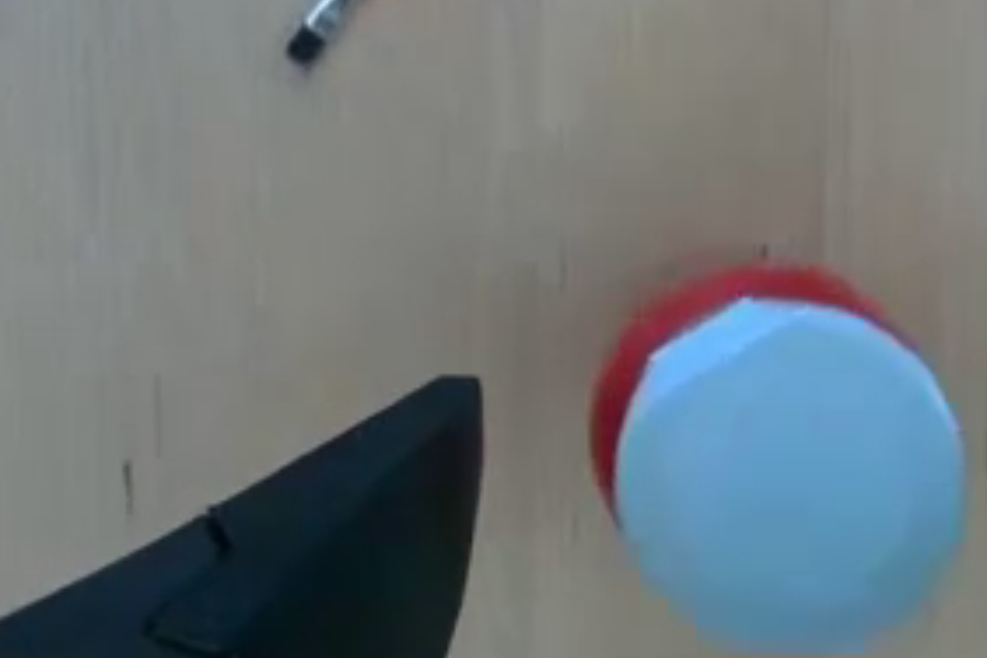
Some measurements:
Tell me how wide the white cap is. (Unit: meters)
0.026 meters

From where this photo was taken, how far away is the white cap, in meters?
0.085 meters

